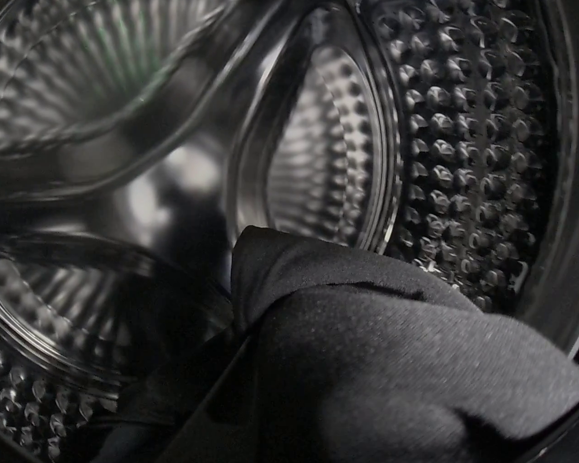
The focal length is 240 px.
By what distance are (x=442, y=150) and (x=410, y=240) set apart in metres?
0.125

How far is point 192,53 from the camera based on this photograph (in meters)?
0.137

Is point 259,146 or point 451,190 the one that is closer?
point 259,146

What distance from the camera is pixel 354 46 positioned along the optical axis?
21.2 centimetres

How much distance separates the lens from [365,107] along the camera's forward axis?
9.99 inches

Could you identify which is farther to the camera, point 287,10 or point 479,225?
point 479,225

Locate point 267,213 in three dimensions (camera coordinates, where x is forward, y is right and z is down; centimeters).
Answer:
(20.5, -1.9, -1.5)

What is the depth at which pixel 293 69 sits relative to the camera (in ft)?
0.599

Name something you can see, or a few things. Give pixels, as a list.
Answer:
- garment (392, 372)
- drum (111, 51)

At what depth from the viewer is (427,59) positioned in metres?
0.176

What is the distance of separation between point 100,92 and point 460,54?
0.962ft

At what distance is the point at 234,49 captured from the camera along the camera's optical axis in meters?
0.149

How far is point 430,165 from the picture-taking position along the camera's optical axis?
0.799 ft

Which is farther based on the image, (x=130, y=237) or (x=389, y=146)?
(x=389, y=146)

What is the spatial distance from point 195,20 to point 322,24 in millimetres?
125

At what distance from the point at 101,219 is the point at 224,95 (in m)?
0.134

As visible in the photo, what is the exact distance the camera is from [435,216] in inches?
10.23

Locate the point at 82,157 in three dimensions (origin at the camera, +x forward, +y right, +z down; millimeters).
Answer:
(127, -147, -50)
